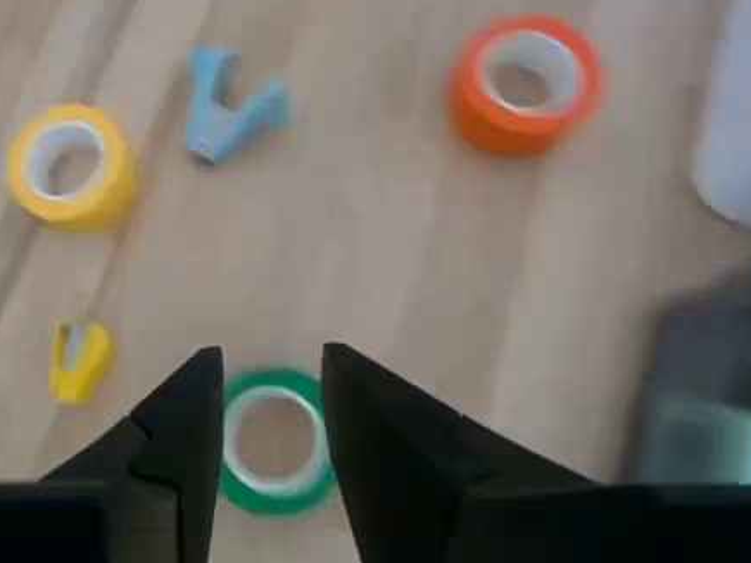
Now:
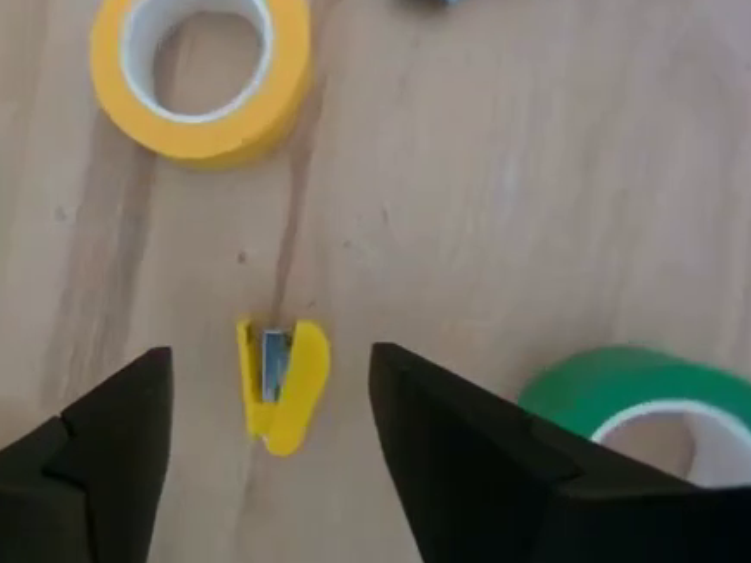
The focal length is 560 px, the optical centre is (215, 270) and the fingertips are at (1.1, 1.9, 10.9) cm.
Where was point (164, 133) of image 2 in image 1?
[39, 203]
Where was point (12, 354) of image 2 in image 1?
out of view
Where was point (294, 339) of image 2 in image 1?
[88, 334]
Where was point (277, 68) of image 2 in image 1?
[104, 175]
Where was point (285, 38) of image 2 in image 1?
[110, 162]
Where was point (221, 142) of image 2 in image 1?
[67, 211]
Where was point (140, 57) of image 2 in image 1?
[39, 164]
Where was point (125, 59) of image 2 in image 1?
[26, 162]
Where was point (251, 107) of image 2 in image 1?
[86, 196]
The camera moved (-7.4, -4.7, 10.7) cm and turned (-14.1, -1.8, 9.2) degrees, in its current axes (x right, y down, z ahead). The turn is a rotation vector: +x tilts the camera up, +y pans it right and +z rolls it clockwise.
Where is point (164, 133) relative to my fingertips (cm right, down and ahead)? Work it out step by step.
Same point in image 1: (39, 203)
Lens distortion: small
Without the rotation = (39, 203) rotated by (14.1, 1.8, -9.2) degrees = (29, 88)
Parallax in x = 29 - 164 = -135 px
Pixels from centre = 29 - 215 = -186 px
Depth = (focal length · move right - pixels from centre · move ahead) / parallax = (560 · (-7.4) - (-186) · 10.7) / (-135) = (-4144 - (-1990.2)) / (-135) = -2153.8 / (-135) = 16.0 cm
Right of the camera = (x - centre x) · depth / focal length = (164 - 215) · 16.0 / 560 = -1.5 cm
Down from the camera = (y - centre y) · depth / focal length = (133 - 270) · 16.0 / 560 = -3.9 cm
From the fingertips = (right, down, depth) - fingertips = (-1.5, -3.9, 16.0) - (1.1, 1.9, 10.9) = (-2.6, -5.8, 5.1) cm
Between the fingers? no
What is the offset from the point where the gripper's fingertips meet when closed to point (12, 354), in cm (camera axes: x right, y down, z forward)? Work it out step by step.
Same point in image 1: out of view, so can't triangulate
Depth by eye ≈ 19.1 cm
Right of the camera = (x - centre x) · depth / focal length = (12 - 215) · 19.1 / 560 = -6.9 cm
Down from the camera = (y - centre y) · depth / focal length = (354 - 270) · 19.1 / 560 = 2.9 cm
From the fingertips = (right, down, depth) - fingertips = (-6.9, 2.9, 19.1) - (1.1, 1.9, 10.9) = (-8.0, 1.0, 8.2) cm
Between the fingers? no
